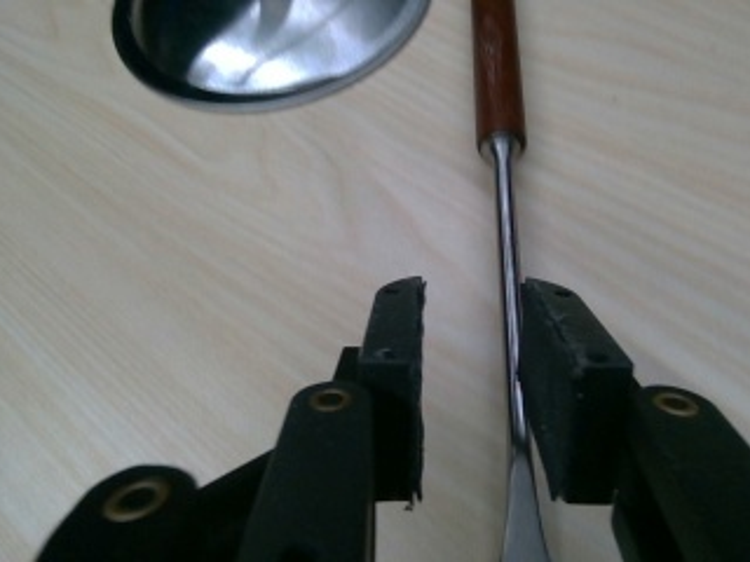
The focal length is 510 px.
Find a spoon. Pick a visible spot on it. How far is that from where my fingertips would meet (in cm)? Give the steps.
Where the fingertips would meet: pixel (461, 310), depth ≈ 11.2 cm
Spoon: pixel (251, 52), depth ≈ 21.5 cm
Ahead = object depth - fingertip depth = 21.5 - 11.2 = 10.3 cm
Right of the fingertips ≈ -8.1 cm
Down from the fingertips ≈ -10.3 cm
Total distance = √(ahead² + right² + down²) = √(10.3² + (-8.1)² + (-10.3)²) = 16.7 cm
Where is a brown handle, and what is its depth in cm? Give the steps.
Location: (495, 36)
Edge pixels: (474, 74), (518, 72)
Span in pixels = √((518 - 474)² + (74 - 72)²) = 44 px
Actual span ≈ 1.6 cm
Distance = focal length × actual span / span in pixels = 510 × 1.6 / 44 = 18.5 cm
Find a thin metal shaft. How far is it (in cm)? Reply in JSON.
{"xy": [523, 523], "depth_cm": 13.6}
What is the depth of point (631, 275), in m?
0.17
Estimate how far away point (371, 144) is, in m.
0.20
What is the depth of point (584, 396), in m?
0.07
